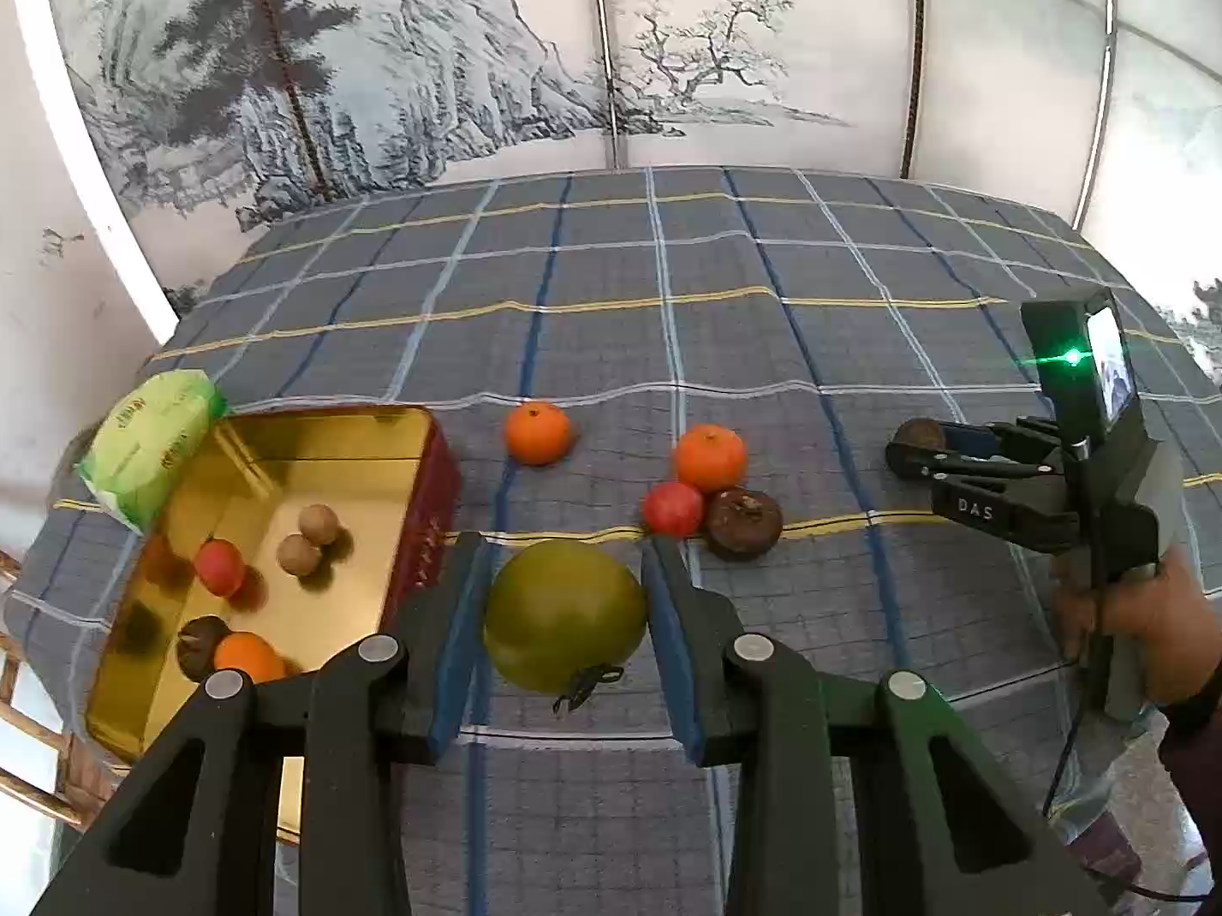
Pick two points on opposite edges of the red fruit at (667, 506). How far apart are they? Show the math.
True size ~ 3.1 cm
Edges: (642, 501), (702, 515)
Apparent size = sqrt((702 - 642)**2 + (515 - 501)**2) = 62 px
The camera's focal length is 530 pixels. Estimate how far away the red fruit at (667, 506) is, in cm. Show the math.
Distance from the camera = focal length * true size / apparent size = 530 * 3.1 / 62 = 26.5 cm
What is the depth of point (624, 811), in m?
0.173
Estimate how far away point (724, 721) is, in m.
0.062
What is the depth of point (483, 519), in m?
0.290
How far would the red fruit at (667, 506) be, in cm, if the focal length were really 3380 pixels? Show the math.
Distance from the camera = focal length * true size / apparent size = 3380 * 3.1 / 62 = 169.0 cm
